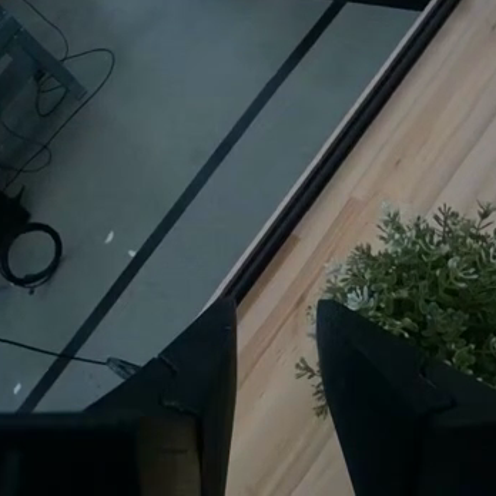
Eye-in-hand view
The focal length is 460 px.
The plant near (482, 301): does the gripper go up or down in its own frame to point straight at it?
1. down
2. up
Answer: 1.
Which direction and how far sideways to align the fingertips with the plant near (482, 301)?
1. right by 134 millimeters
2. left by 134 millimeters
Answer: 1.
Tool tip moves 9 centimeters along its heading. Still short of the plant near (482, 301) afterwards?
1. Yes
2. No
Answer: 1.
